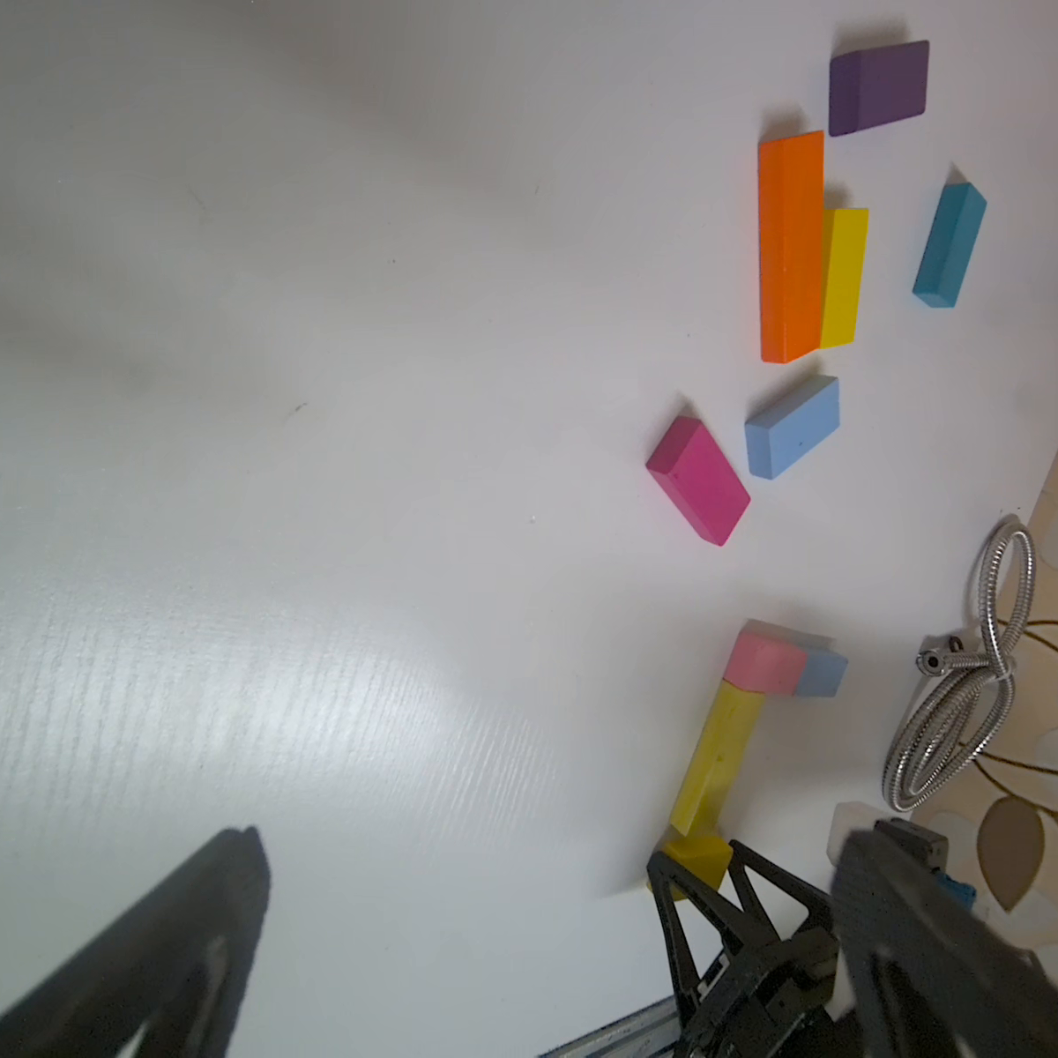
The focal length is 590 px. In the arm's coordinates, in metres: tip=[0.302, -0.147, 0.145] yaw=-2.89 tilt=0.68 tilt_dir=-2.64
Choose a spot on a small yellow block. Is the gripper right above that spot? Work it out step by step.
Small yellow block: at (844, 222)
Where the gripper would land: (306, 591)
Error right in the picture: about 0.254 m
Error up in the picture: about 0.118 m
Picture right, in the arm's axes = (cos(yaw), sin(yaw)) = (cos(-2.89), sin(-2.89)) = (-0.969, -0.249)
Picture up, in the arm's axes = (-sin(yaw), cos(yaw)) = (0.249, -0.969)
Move = error right * picture right + error up * picture up = 0.254 * (-0.969, -0.249) + 0.118 * (0.249, -0.969) = (-0.217, -0.178) m
New position = tip + move = (0.302, -0.147) + (-0.217, -0.178) = (0.085, -0.325) m
Length of the move = sqrt((-0.217)^2 + (-0.178)^2) = 0.281 m
Lined up (within 0.02 m)? 0.281 >= 0.02, so no
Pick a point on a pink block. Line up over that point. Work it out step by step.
Pink block: at (690, 468)
Where the gripper would land: (306, 591)
Error right in the picture: about 0.164 m
Error up in the picture: about 0.018 m
Picture right, in the arm's axes = (cos(yaw), sin(yaw)) = (cos(-2.89), sin(-2.89)) = (-0.969, -0.249)
Picture up, in the arm's axes = (-sin(yaw), cos(yaw)) = (0.249, -0.969)
Move = error right * picture right + error up * picture up = 0.164 * (-0.969, -0.249) + 0.018 * (0.249, -0.969) = (-0.154, -0.058) m
New position = tip + move = (0.302, -0.147) + (-0.154, -0.058) = (0.148, -0.205) m
Length of the move = sqrt((-0.154)^2 + (-0.058)^2) = 0.165 m
Lined up already (within 0.02 m)? 0.165 >= 0.02, so no
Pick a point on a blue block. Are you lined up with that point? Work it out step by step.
Blue block: at (961, 207)
Where the gripper would land: (306, 591)
Error right in the picture: about 0.376 m
Error up in the picture: about 0.135 m
Picture right, in the arm's axes = (cos(yaw), sin(yaw)) = (cos(-2.89), sin(-2.89)) = (-0.969, -0.249)
Picture up, in the arm's axes = (-sin(yaw), cos(yaw)) = (0.249, -0.969)
Move = error right * picture right + error up * picture up = 0.376 * (-0.969, -0.249) + 0.135 * (0.249, -0.969) = (-0.331, -0.224) m
New position = tip + move = (0.302, -0.147) + (-0.331, -0.224) = (-0.029, -0.371) m
Length of the move = sqrt((-0.331)^2 + (-0.224)^2) = 0.400 m
Lined up (within 0.02 m)? 0.400 >= 0.02, so no
